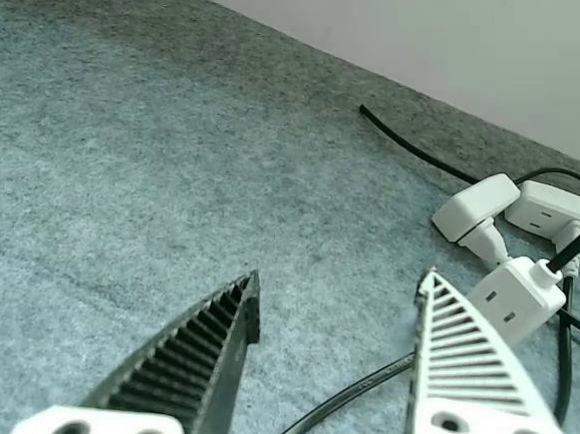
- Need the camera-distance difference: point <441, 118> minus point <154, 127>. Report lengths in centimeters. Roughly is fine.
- 10 cm.
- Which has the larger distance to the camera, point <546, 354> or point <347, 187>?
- Point <347, 187>.
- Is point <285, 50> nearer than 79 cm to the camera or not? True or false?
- True.
